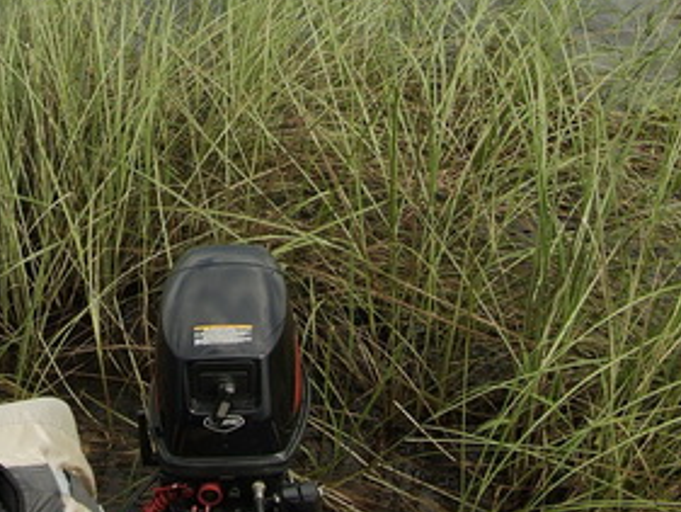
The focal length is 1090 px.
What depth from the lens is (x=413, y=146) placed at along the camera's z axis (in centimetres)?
314

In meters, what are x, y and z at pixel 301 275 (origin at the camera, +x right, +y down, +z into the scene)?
(-0.12, 0.06, 3.25)

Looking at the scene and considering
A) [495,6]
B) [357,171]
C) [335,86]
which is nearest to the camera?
[357,171]

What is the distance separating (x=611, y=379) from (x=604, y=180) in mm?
1045

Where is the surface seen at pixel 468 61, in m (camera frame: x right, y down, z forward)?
(0.40, -0.62, 3.51)

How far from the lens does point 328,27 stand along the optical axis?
3.53 meters

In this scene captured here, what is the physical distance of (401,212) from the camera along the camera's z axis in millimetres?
3258

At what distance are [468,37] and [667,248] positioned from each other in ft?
2.77

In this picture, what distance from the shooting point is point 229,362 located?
6.19 ft

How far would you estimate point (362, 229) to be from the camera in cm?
300

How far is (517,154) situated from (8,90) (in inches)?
62.2

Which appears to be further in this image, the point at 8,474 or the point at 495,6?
the point at 495,6

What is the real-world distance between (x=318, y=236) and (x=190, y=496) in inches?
49.1

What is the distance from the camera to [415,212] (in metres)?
3.29

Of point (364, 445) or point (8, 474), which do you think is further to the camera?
point (364, 445)

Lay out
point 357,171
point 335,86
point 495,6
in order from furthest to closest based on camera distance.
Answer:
point 495,6
point 335,86
point 357,171

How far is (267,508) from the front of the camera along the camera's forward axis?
204 cm

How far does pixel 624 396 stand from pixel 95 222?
1510 millimetres

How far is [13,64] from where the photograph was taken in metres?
3.42

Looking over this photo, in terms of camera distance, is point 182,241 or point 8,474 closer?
point 8,474

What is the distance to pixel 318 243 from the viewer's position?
295 centimetres

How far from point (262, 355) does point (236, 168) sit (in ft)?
4.80

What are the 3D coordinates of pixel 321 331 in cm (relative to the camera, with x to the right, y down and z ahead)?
(-6, 22, 331)
